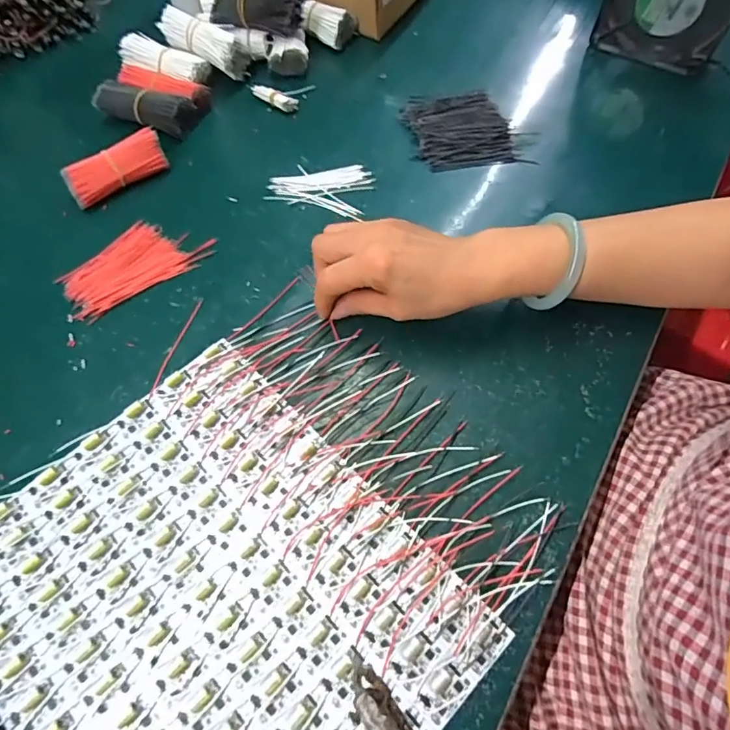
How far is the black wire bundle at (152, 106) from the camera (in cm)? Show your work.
Opposite edges: (95, 90), (197, 123)
Actual size ≈ 10.7 cm
Apparent size = √((197 - 95)² + (123 - 90)²) = 107 px
Focal length ≈ 490 px
Distance = focal length × actual size / apparent size = 490 × 10.7 / 107 = 49.0 cm
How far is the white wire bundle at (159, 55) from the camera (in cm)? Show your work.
Opposite edges: (119, 44), (212, 70)
Actual size ≈ 10.0 cm
Apparent size = √((212 - 119)² + (70 - 44)²) = 97 px
Distance = focal length × actual size / apparent size = 490 × 10.0 / 97 = 50.5 cm
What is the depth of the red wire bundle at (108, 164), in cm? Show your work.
Opposite edges: (69, 191), (161, 146)
Actual size ≈ 9.3 cm
Apparent size = √((161 - 69)² + (191 - 146)²) = 102 px
Distance = focal length × actual size / apparent size = 490 × 9.3 / 102 = 44.7 cm
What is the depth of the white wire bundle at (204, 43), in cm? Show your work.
Opposite edges: (160, 17), (249, 65)
Actual size ≈ 10.3 cm
Apparent size = √((249 - 160)² + (65 - 17)²) = 101 px
Distance = focal length × actual size / apparent size = 490 × 10.3 / 101 = 50.0 cm
